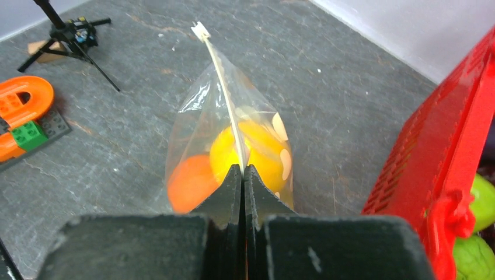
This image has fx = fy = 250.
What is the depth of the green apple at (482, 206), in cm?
27.4
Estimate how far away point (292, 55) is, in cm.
50.2
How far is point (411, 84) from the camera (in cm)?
48.5
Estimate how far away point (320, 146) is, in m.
0.417
